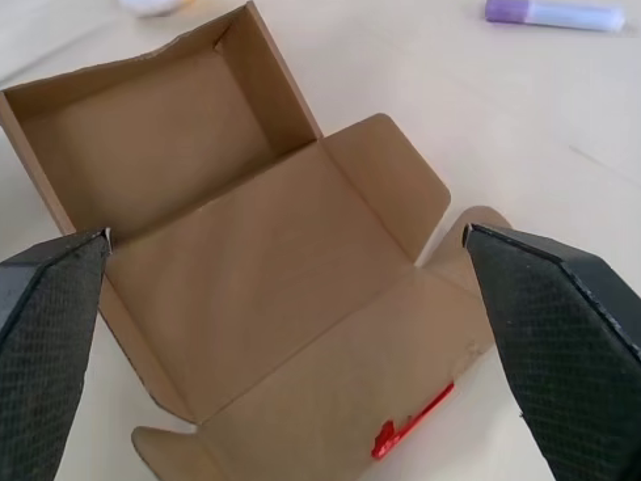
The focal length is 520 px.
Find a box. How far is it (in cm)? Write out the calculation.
Pixel: (268, 307)
Endpoints: (109, 325), (444, 185)
Span in pixels = sqrt((444 - 109)**2 + (325 - 185)**2) = 363 px
Actual span ~ 17.7 cm
Depth = focal length * actual span / span in pixels = 520 * 17.7 / 363 = 25.4 cm
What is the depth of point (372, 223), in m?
0.290
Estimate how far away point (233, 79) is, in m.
0.333
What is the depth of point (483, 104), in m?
0.390
